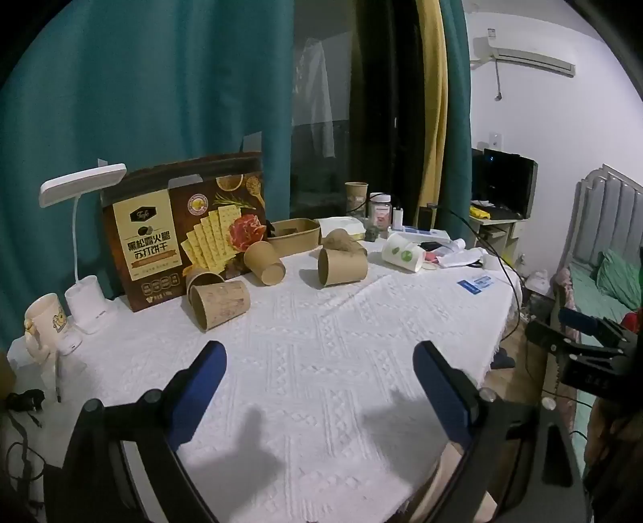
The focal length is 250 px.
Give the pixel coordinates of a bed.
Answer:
(603, 282)

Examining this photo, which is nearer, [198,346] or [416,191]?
[198,346]

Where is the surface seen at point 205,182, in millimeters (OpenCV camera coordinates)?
(-210, -171, 404)

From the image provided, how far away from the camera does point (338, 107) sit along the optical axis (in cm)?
121.8

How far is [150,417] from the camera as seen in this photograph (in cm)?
5.3

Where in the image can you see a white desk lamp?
(87,303)

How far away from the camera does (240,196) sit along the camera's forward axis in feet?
1.514

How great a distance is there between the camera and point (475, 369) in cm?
28.2

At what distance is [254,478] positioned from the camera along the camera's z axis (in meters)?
0.170

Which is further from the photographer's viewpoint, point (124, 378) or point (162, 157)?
point (162, 157)

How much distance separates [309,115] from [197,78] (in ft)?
3.649

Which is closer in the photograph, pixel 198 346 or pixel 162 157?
pixel 198 346

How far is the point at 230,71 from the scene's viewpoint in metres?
0.402

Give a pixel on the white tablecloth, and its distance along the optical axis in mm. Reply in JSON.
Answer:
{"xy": [322, 362], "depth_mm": 316}

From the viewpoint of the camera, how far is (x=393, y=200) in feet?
4.013

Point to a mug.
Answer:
(44, 326)

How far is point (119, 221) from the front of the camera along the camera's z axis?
1.058 feet

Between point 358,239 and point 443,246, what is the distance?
24.4 cm

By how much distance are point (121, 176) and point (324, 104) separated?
1357mm

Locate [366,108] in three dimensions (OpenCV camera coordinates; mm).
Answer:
(260, -898, 1103)

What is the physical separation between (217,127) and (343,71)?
110.8 centimetres

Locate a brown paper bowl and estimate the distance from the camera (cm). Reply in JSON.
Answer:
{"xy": [293, 235], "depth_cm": 59.7}

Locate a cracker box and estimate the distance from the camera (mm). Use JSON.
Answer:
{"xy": [185, 229], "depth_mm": 413}
